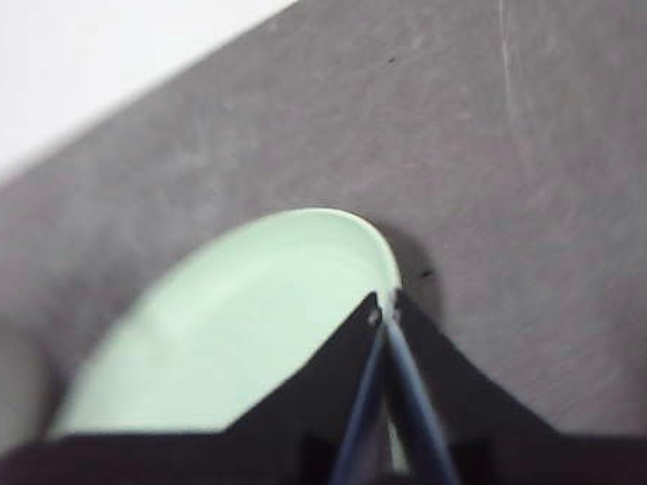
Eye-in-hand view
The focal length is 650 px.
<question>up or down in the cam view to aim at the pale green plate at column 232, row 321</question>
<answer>down</answer>
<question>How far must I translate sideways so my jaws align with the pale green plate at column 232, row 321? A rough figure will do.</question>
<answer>left 8 centimetres</answer>
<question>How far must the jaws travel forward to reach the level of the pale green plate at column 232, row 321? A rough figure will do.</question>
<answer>around 19 centimetres</answer>
